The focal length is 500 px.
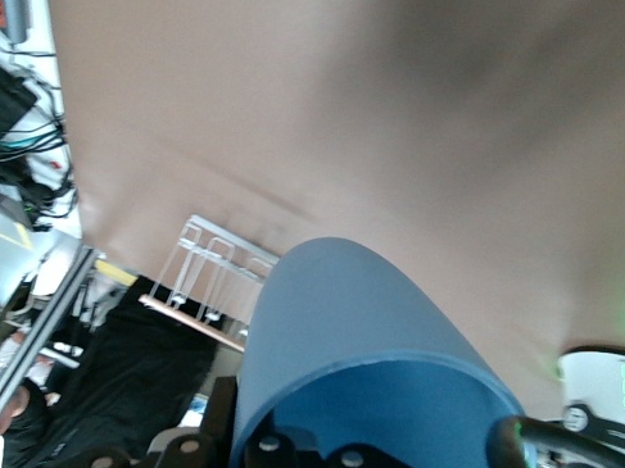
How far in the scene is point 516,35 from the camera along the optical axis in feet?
1.442

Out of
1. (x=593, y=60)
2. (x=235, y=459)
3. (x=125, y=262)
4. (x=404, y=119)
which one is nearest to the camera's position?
(x=235, y=459)

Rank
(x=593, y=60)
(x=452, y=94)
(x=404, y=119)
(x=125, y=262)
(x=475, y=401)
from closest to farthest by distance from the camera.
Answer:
1. (x=475, y=401)
2. (x=593, y=60)
3. (x=452, y=94)
4. (x=404, y=119)
5. (x=125, y=262)

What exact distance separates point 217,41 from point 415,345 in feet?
1.678

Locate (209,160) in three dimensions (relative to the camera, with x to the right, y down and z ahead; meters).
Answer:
(-0.159, -0.113, 0.755)

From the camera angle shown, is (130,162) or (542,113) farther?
(130,162)

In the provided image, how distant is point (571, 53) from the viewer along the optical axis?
1.435ft

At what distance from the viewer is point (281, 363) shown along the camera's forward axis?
128 millimetres

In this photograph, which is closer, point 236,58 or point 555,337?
point 236,58

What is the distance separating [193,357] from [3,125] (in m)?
0.922

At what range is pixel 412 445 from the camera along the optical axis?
0.581 feet

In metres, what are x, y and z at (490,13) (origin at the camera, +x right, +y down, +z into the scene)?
(0.153, -0.190, 0.432)

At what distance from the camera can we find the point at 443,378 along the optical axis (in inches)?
7.02

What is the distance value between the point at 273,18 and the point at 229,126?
0.651ft

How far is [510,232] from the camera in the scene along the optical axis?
2.192ft

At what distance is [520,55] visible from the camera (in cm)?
45.4

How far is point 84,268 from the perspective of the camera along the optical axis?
48.75 inches

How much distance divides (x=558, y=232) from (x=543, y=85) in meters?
0.234

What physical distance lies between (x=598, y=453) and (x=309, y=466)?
8.1 cm

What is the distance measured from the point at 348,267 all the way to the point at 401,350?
0.062m

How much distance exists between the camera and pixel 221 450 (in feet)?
0.407

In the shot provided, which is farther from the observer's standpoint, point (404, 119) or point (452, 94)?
point (404, 119)

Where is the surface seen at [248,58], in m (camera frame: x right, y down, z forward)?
(-0.074, -0.201, 0.559)
